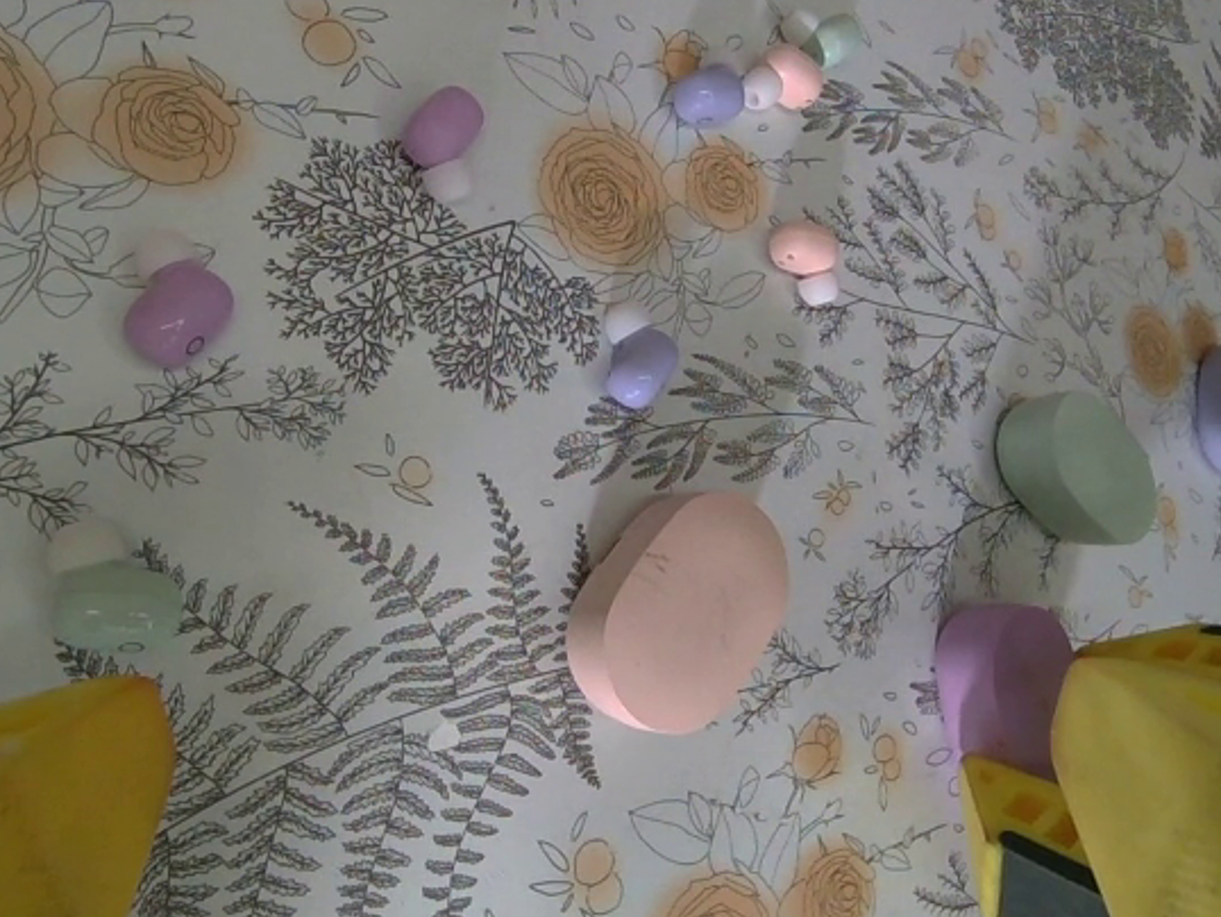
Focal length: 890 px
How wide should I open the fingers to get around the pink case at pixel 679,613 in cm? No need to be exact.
Roughly 4 cm
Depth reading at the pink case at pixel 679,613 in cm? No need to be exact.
Roughly 20 cm
